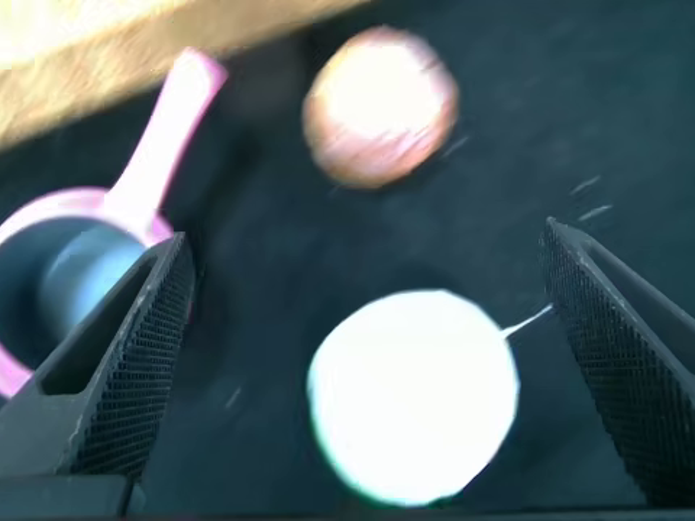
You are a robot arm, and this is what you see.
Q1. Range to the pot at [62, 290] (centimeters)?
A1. About 24.0 centimeters from the camera.

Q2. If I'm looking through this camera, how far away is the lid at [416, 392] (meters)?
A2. Close to 0.238 meters.

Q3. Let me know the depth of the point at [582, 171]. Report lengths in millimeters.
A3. That's 309 millimeters.

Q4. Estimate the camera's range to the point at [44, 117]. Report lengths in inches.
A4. The point at [44, 117] sits about 9.5 inches away.

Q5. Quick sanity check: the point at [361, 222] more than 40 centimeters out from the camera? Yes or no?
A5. no

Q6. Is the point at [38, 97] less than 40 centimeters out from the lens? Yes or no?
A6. yes

